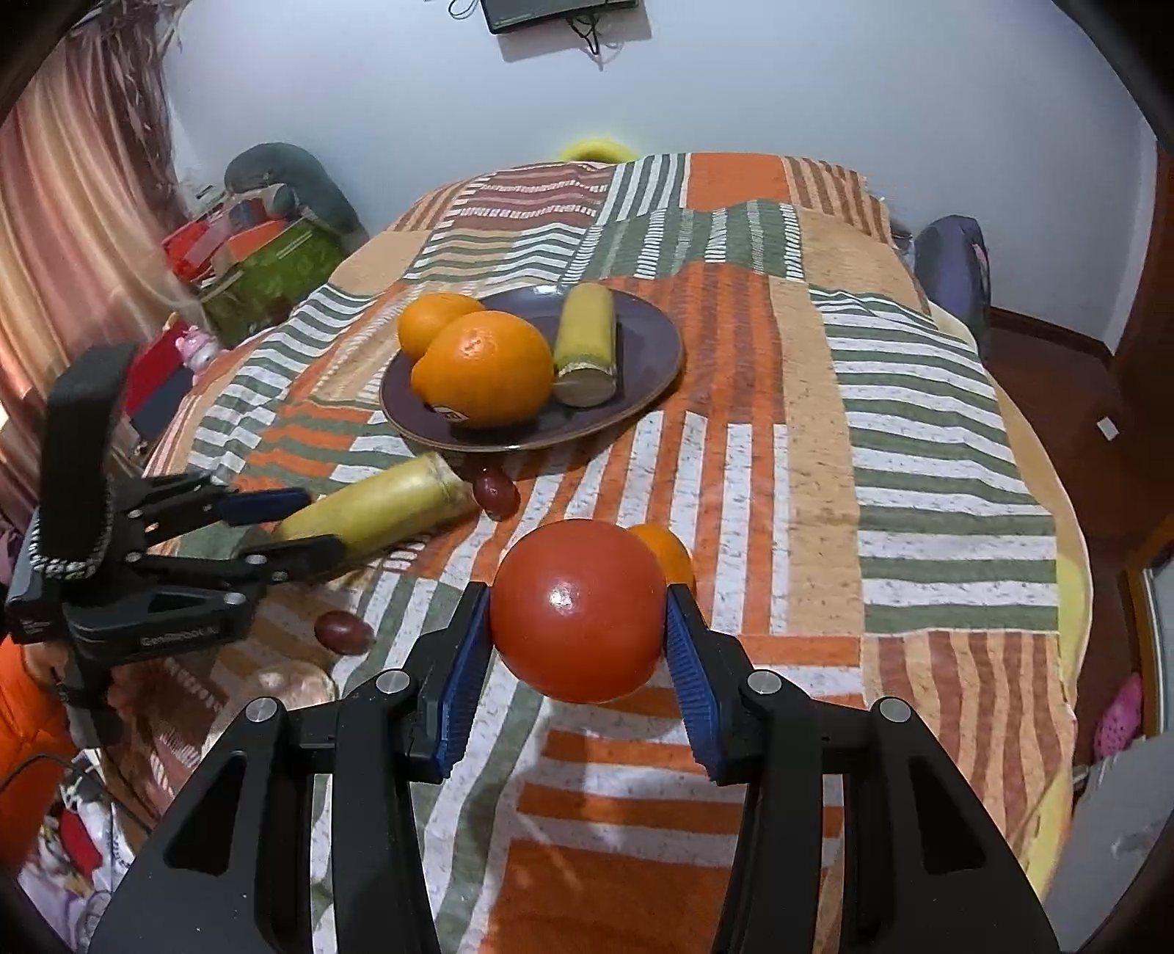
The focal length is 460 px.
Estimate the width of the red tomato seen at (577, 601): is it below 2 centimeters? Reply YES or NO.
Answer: NO
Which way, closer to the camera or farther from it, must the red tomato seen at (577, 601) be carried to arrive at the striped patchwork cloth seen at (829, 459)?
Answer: Farther
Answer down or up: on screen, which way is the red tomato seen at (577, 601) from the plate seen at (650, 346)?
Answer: Down
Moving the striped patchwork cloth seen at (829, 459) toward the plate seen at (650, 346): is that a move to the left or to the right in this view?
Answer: Left
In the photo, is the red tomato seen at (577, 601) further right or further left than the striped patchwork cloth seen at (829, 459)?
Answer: Left
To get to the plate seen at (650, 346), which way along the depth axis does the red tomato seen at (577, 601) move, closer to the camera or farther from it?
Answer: Farther
